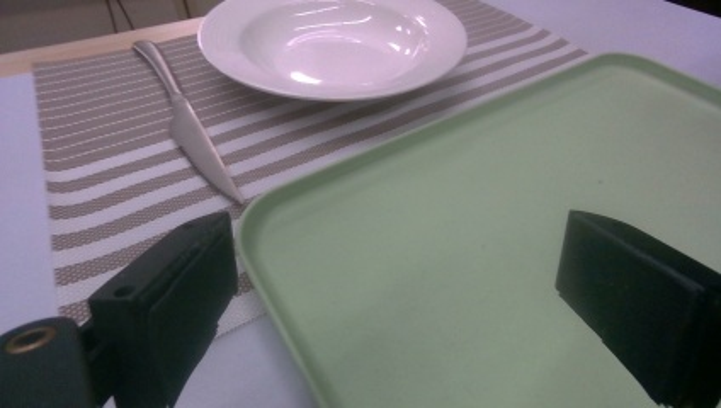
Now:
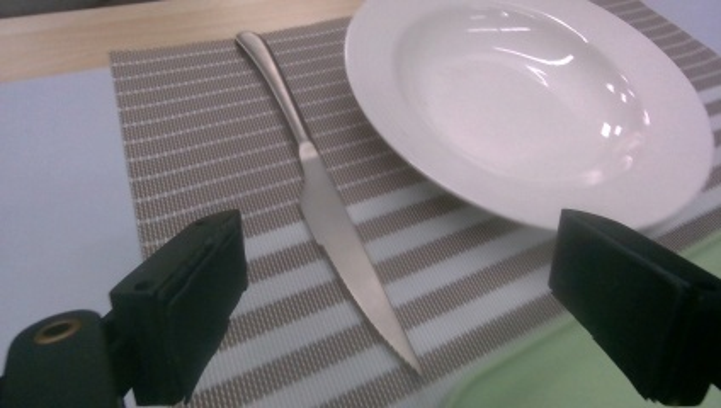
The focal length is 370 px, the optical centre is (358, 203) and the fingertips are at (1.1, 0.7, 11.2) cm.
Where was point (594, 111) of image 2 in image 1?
[392, 45]
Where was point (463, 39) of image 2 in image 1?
[294, 22]
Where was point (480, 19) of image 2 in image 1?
[302, 8]
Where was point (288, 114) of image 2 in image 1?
[166, 81]
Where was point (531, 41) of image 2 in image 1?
[341, 13]
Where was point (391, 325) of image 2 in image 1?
[227, 181]
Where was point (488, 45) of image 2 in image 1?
[313, 22]
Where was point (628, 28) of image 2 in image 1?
out of view
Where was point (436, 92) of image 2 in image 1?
[279, 56]
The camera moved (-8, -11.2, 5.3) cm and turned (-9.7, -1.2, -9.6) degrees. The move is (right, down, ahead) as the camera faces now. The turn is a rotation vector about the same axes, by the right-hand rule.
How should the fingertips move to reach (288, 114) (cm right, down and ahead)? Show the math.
Match in image 1: (166, 81)
Lens distortion: small
Corrected for the turn = (166, 81) rotated by (9.7, 1.2, 9.6) degrees = (190, -24)
Disparity in y = -24 - 114 = -138 px
Pixels from centre = -24 - 203 = -227 px
Depth = (focal length * move down - pixels from centre * move ahead) / disparity = (370 * (-11.2) - (-227) * 5.3) / (-138) = (-4144 - (-1203.1)) / (-138) = -2940.9 / (-138) = 21.3 cm
Right of the camera = (x - centre x) * depth / focal length = (288 - 358) * 21.3 / 370 = -4.0 cm
Down from the camera = (y - centre y) * depth / focal length = (114 - 203) * 21.3 / 370 = -5.1 cm
Offset = (right, down, depth) - fingertips = (-4.0, -5.1, 21.3) - (1.1, 0.7, 11.2) = (-5.1, -5.8, 10.1) cm
Between the fingers? no
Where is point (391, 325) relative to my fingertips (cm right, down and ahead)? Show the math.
Match in image 1: (227, 181)
Lens distortion: small
Corrected for the turn = (227, 181) rotated by (9.7, 1.2, 9.6) degrees = (243, 96)
Disparity in y = 96 - 325 = -229 px
Pixels from centre = 96 - 203 = -107 px
Depth = (focal length * move down - pixels from centre * move ahead) / disparity = (370 * (-11.2) - (-107) * 5.3) / (-229) = (-4144 - (-567.1)) / (-229) = -3576.9 / (-229) = 15.6 cm
Right of the camera = (x - centre x) * depth / focal length = (391 - 358) * 15.6 / 370 = 1.4 cm
Down from the camera = (y - centre y) * depth / focal length = (325 - 203) * 15.6 / 370 = 5.1 cm
Offset = (right, down, depth) - fingertips = (1.4, 5.1, 15.6) - (1.1, 0.7, 11.2) = (0.3, 4.4, 4.4) cm
Between the fingers? no
